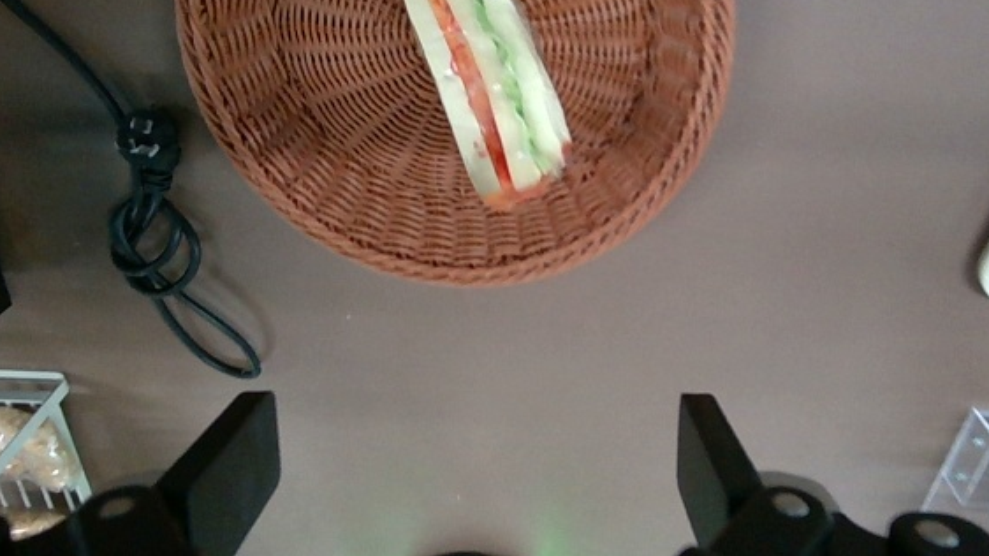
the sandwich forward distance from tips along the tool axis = 0.167 m
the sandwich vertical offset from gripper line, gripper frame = Up: 0.065 m
